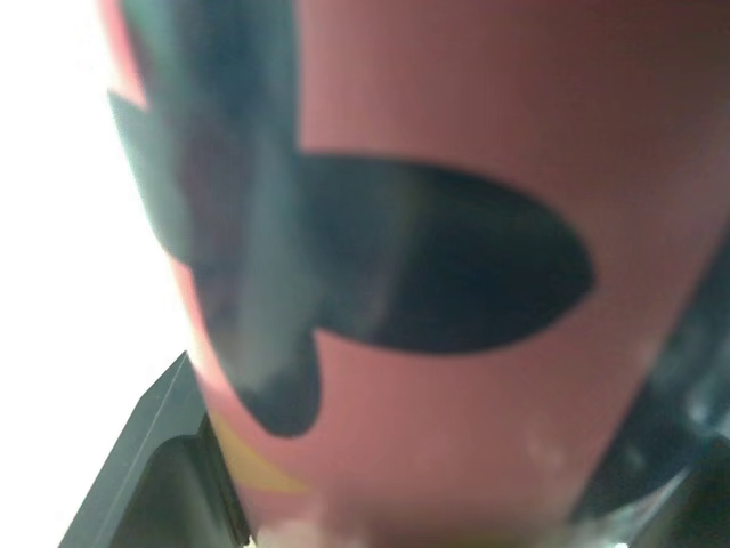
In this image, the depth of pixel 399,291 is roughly 6.0 centimetres.
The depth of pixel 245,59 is 5.1 centimetres.
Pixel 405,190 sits 5.3 centimetres from the camera.
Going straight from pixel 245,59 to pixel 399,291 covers 3.4 centimetres.
